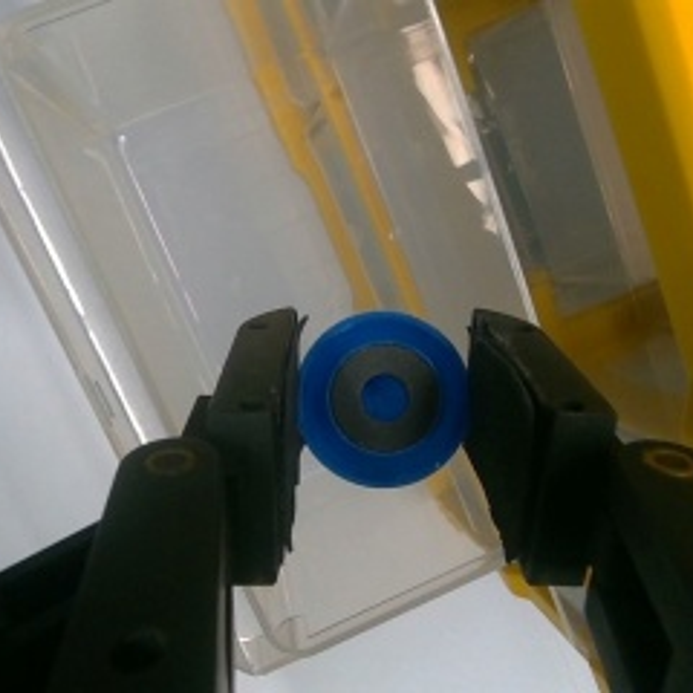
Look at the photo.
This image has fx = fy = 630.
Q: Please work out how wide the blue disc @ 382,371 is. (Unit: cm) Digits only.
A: 2.3
